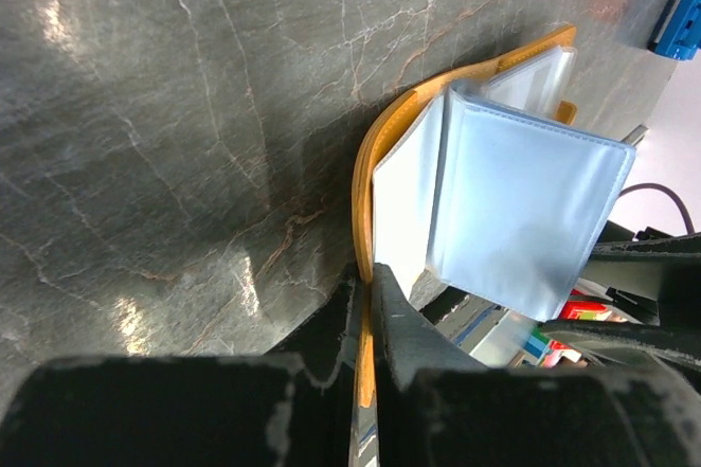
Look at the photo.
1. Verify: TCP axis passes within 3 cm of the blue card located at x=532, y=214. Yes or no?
no
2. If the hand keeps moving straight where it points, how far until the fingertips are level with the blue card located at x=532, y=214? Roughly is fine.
2 cm
